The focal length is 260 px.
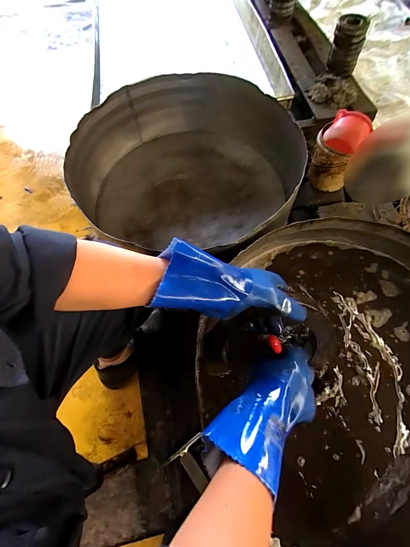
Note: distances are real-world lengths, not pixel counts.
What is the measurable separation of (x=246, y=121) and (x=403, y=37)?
1.301 m

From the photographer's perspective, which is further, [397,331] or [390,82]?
[390,82]

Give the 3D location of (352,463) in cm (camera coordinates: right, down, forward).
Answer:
(23.6, 30.4, 41.7)

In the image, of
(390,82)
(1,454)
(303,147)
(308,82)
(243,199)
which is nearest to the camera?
(1,454)

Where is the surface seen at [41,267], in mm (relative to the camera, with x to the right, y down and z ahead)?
(-177, -7, 282)

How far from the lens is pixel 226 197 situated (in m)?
0.812

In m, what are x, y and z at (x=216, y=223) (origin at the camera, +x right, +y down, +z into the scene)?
(0.036, -0.147, 0.774)

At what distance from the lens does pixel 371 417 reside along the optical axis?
445 mm

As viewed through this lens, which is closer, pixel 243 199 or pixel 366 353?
pixel 366 353

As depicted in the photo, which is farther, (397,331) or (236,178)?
(236,178)

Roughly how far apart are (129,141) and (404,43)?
5.310ft

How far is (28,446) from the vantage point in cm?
24.3

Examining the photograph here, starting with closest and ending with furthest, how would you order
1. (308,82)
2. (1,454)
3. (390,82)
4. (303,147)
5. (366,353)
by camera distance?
1. (1,454)
2. (366,353)
3. (303,147)
4. (308,82)
5. (390,82)

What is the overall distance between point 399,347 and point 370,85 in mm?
1360

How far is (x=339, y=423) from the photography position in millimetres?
445

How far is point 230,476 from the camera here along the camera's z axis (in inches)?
9.85

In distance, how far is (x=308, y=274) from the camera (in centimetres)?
56.3

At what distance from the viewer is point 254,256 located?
1.919ft

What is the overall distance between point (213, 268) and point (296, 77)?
1187mm

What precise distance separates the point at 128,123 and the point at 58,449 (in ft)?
2.708

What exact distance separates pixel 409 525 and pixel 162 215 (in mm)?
817

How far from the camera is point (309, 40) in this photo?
4.033ft

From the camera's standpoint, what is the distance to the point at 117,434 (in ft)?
2.316
